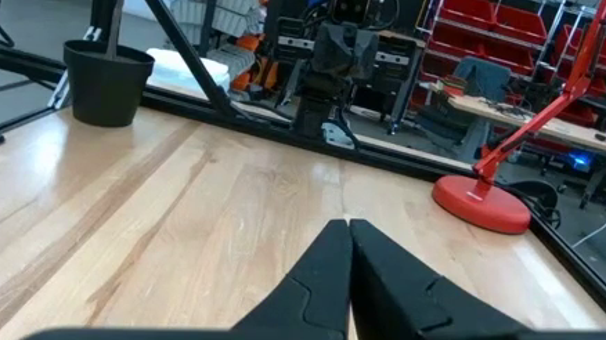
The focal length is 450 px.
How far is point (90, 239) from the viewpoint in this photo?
38.3 centimetres

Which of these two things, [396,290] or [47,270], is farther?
[47,270]

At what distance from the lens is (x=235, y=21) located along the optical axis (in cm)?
273.1

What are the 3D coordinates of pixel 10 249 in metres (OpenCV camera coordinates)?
(-0.227, 0.062, 0.346)

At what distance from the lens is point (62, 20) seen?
419.7cm

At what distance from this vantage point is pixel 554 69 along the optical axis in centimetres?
404.5

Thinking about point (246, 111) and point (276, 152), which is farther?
point (246, 111)

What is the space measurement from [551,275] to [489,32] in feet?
13.249

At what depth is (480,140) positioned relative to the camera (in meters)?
2.880

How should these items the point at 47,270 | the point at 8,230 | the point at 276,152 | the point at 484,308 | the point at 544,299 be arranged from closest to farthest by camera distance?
the point at 484,308, the point at 47,270, the point at 8,230, the point at 544,299, the point at 276,152

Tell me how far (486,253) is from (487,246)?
0.086 ft

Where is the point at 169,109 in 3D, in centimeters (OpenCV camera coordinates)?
(-22.4, -10.1, 74.7)

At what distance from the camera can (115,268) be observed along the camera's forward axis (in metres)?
0.358

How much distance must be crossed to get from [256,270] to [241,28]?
2558 millimetres

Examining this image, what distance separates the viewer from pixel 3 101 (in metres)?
2.872

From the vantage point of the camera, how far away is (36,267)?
0.335 m

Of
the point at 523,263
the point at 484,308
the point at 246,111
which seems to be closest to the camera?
the point at 484,308

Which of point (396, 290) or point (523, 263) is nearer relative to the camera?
point (396, 290)

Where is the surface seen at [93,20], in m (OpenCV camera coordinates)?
(-0.328, -0.235, 0.691)

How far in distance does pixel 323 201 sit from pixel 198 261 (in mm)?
227

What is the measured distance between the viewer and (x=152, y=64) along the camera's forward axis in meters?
0.627

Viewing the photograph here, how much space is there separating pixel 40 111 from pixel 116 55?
0.130 metres

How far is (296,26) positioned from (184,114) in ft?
0.894
